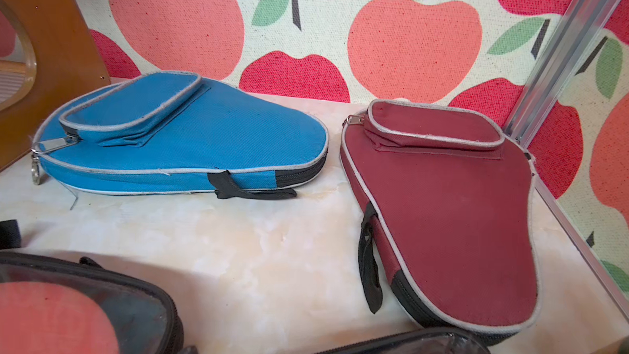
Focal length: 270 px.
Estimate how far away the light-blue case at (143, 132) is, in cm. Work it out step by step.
True size ~ 27.1 cm
Opposite edges: (38, 129), (328, 138)
Apparent size = sqrt((328 - 38)**2 + (138 - 129)**2) = 290 px
Depth = focal length * true size / apparent size = 270 * 27.1 / 290 = 25.2 cm
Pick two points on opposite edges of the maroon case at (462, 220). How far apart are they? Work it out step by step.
True size ~ 13.3 cm
Opposite edges: (362, 224), (530, 218)
Apparent size = sqrt((530 - 362)**2 + (224 - 218)**2) = 168 px
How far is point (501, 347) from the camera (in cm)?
17.8
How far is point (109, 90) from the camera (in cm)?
27.8
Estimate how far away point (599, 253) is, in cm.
30.8
